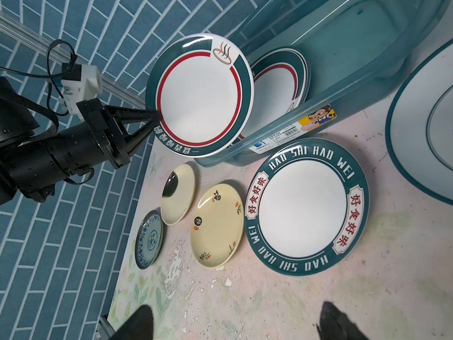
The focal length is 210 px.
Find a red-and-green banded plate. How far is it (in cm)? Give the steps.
Position in the image: (201, 84)
Edge pixels: (181, 38), (219, 150)
Size in pixels = √((219 − 181)² + (150 − 38)²) = 118 px
True size ≈ 17.8 cm
Distance from the camera = focal length × true size / size in pixels = 210 × 17.8 / 118 = 31.7 cm
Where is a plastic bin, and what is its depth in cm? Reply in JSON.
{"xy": [356, 37], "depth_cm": 32.1}
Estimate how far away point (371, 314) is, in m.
0.219
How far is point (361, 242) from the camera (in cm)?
24.5
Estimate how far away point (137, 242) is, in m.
0.632
